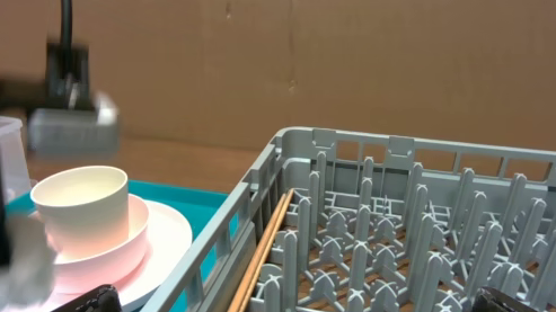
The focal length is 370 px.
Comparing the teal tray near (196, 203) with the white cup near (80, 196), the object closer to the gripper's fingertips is the white cup.
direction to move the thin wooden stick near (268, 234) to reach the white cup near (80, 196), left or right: left
